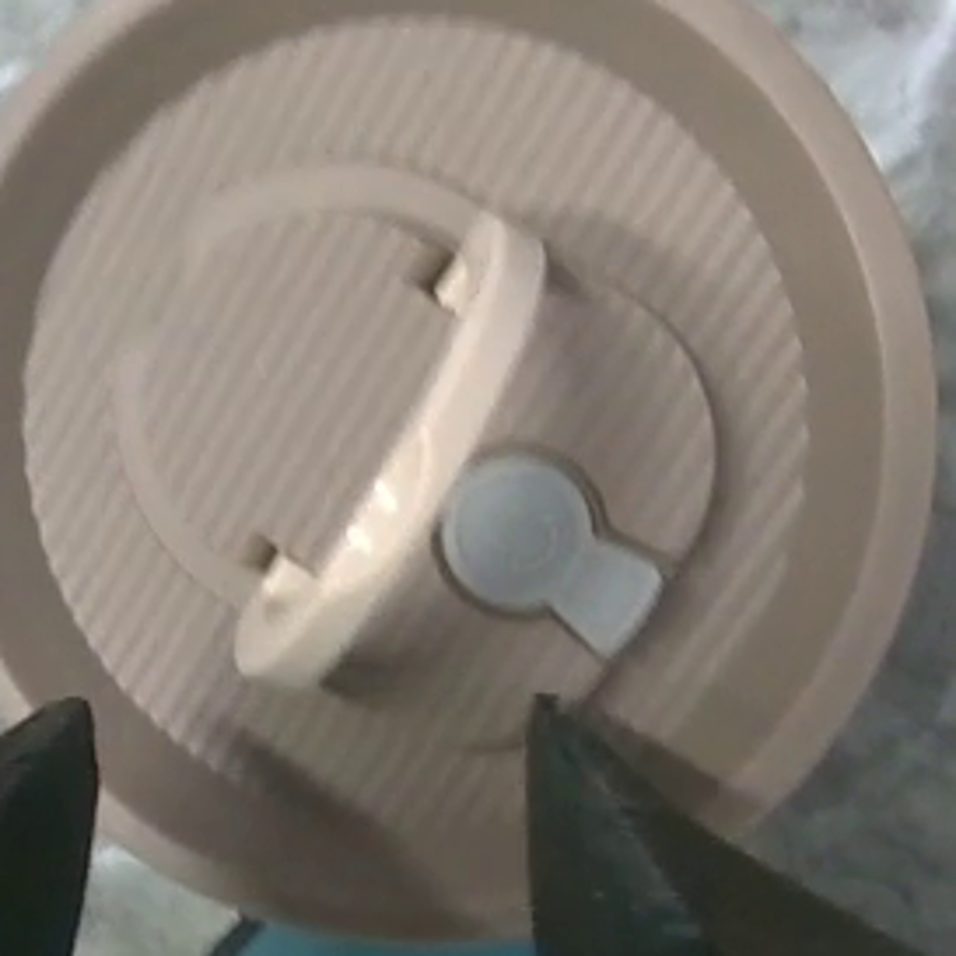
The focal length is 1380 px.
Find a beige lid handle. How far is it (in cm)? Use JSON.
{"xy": [306, 618], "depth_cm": 14.4}
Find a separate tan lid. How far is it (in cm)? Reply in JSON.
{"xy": [432, 348], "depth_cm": 14.9}
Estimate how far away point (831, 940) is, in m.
0.084
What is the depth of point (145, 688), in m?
0.169
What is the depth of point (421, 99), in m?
0.149
